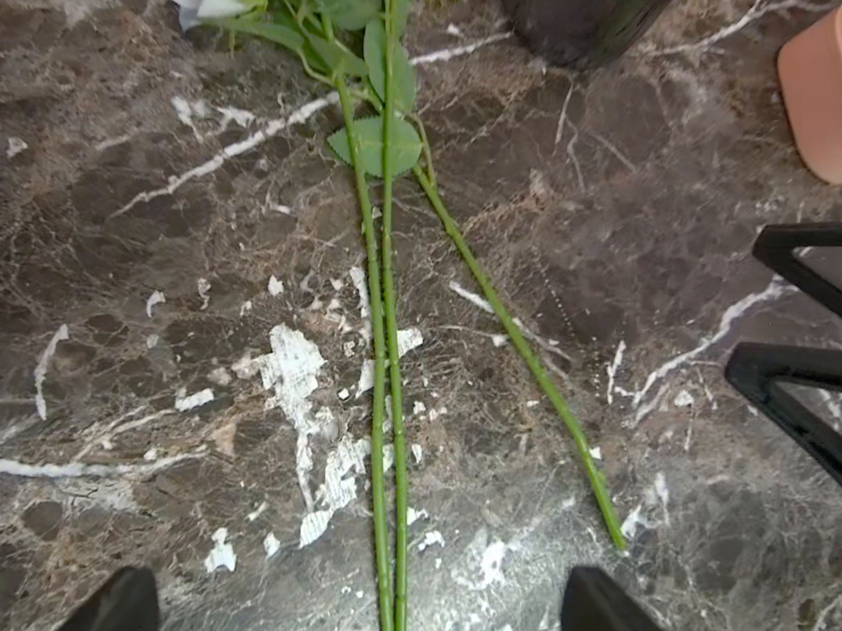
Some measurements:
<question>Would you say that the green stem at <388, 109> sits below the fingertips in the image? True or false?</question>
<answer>false</answer>
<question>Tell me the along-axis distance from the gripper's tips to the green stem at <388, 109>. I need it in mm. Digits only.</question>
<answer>257</answer>
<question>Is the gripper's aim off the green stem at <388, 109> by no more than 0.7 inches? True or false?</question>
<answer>false</answer>
